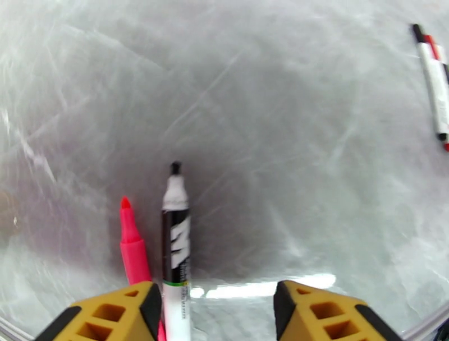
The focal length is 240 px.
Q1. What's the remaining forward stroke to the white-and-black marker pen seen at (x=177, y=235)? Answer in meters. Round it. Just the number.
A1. 0.04

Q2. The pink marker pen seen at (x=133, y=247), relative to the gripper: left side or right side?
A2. left

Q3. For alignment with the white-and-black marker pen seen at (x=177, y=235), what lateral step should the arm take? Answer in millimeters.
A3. left 25

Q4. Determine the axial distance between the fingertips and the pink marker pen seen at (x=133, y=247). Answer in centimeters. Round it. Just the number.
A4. 3

